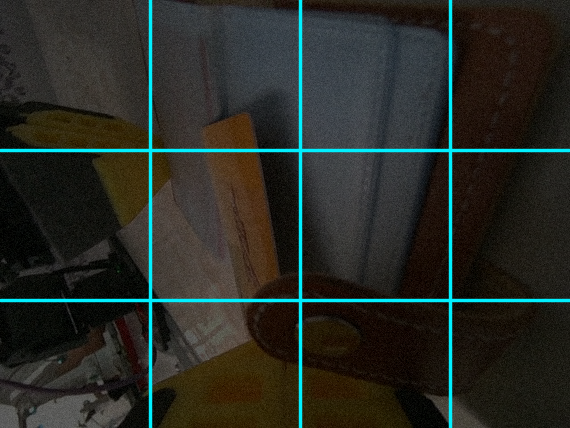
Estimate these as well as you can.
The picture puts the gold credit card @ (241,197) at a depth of 95 mm.
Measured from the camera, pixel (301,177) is 87 mm away.
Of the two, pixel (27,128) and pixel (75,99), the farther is pixel (75,99).
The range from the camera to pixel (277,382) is 66 mm.
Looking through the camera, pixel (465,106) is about 54 mm away.
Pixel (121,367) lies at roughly 1262 mm from the camera.
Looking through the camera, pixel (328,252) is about 87 mm away.
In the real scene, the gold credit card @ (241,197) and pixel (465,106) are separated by 58 mm, point to point.
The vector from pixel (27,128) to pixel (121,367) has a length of 1347 mm.
